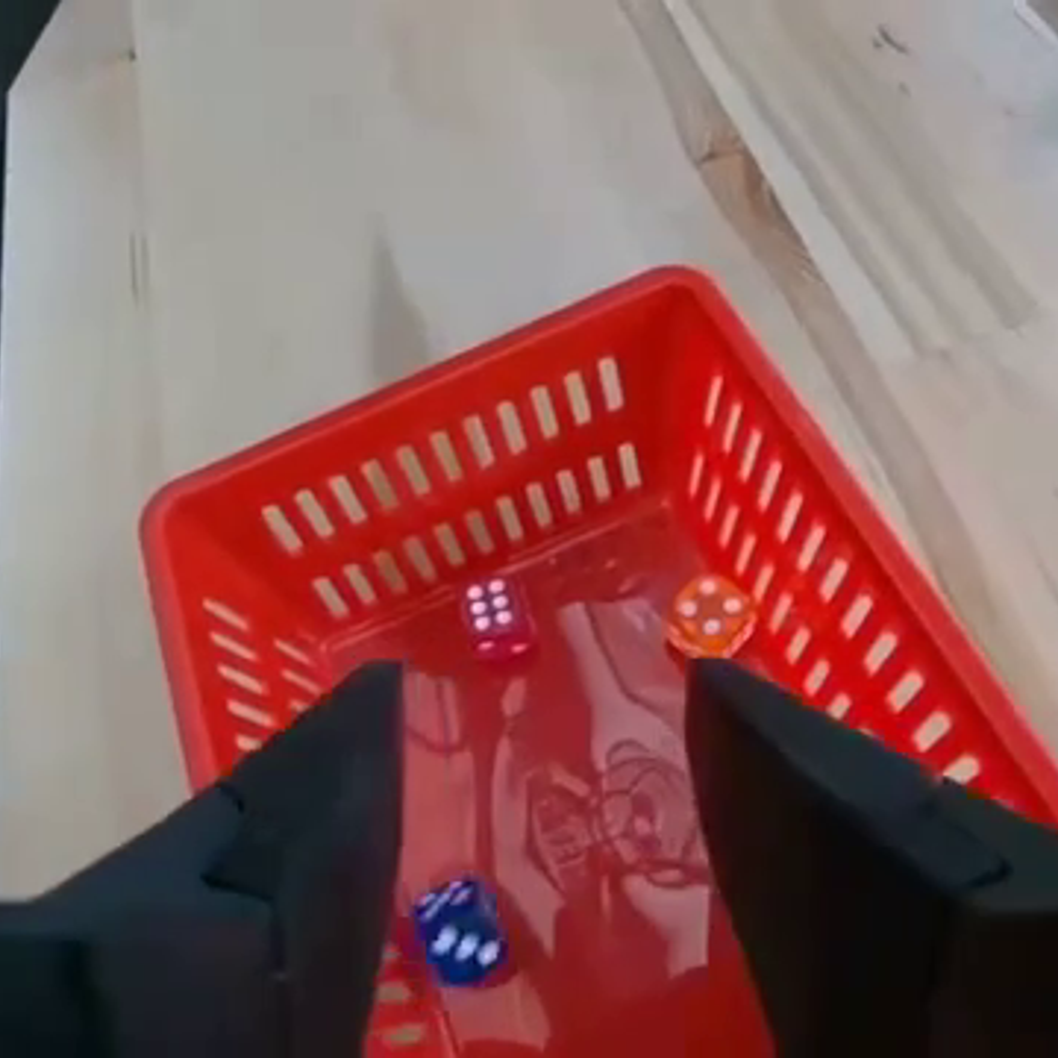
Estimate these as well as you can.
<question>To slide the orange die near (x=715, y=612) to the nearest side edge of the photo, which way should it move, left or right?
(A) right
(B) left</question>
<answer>(A) right</answer>
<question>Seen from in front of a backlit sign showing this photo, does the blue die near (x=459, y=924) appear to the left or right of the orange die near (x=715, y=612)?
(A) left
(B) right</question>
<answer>(A) left</answer>
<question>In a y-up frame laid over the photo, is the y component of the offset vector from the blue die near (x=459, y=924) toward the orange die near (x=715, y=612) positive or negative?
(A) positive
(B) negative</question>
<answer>(A) positive</answer>
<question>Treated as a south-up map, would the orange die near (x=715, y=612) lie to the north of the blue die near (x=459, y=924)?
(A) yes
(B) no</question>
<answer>(B) no</answer>
